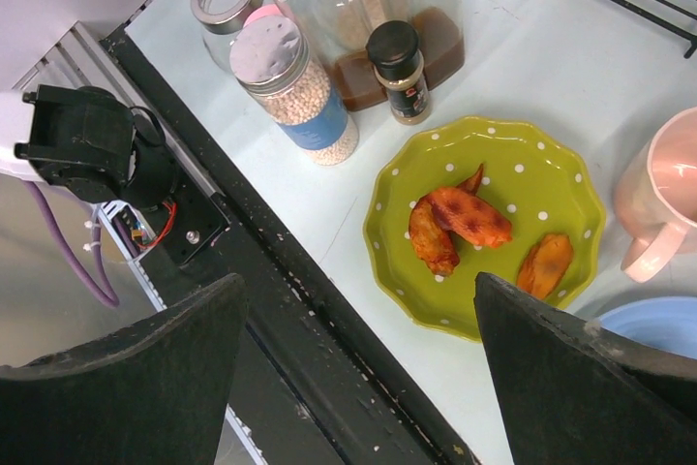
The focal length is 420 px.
Prompt: If an object at the centre and the pink cup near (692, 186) were listed from right to left, would the pink cup be listed after or before the centre object?
(A) before
(B) after
Response: A

Prompt: If the image were flipped so that left becomes right, which side of the pink cup would the small black-capped spice jar near (393, 52) be on, left or right?
(A) left
(B) right
Response: B

Prompt: Were the photo printed and hung upside down on a wall, which of the pink cup or the bead-filled jar near (280, 73) would be seen nearer the floor?
(A) the bead-filled jar
(B) the pink cup
Response: A

Prompt: If objects were handed over in order from the top of the image to the bottom, which of the small black-capped spice jar near (393, 52) or the pink cup would be handed over first?
(A) the small black-capped spice jar
(B) the pink cup
Response: A

Prompt: If this image were spun half a turn, would the gripper appear right of the bead-filled jar near (280, 73)?
(A) yes
(B) no
Response: B

Prompt: From the camera's view, is it untrue that the bead-filled jar near (280, 73) is not to the right of the small black-capped spice jar near (393, 52)?
(A) yes
(B) no
Response: B

